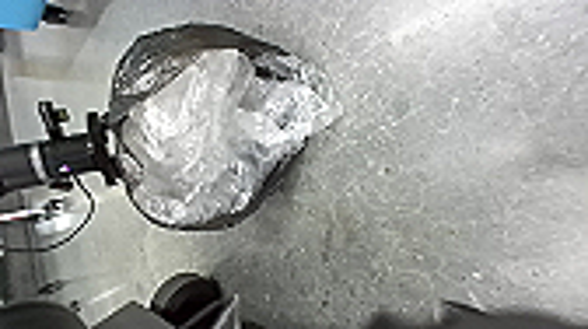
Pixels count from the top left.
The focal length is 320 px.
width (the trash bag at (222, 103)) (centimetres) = 24.4
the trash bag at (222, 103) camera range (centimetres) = 35.2
